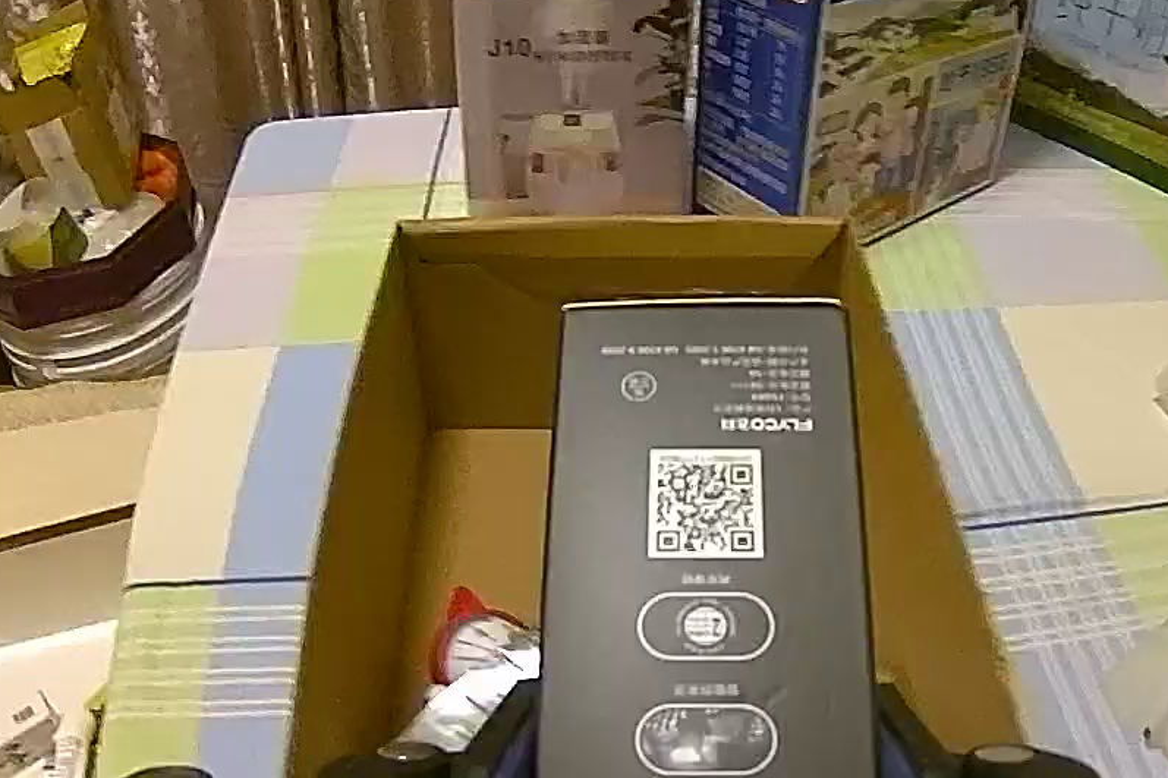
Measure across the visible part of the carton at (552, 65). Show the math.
Physical size ≈ 13.2 cm
Endpoints: (456, 65), (686, 65)
Apparent size = 686 − 456 = 230 px
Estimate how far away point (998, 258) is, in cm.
71.4
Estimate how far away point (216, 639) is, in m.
0.46
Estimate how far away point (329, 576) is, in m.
0.34
